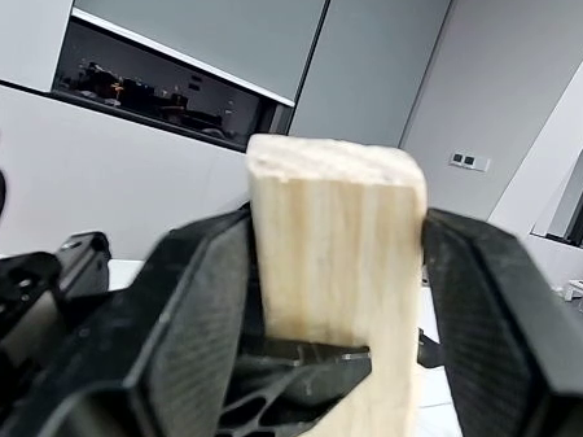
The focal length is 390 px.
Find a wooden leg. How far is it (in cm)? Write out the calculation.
Position in the image: (338, 208)
Opposite edges: (266, 317), (416, 317)
Apparent size = 416 - 266 = 150 px
Actual size ≈ 3.8 cm
Depth = focal length * actual size / apparent size = 390 * 3.8 / 150 = 9.9 cm
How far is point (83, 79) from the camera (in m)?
1.551
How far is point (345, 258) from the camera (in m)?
0.095
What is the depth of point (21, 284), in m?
0.093
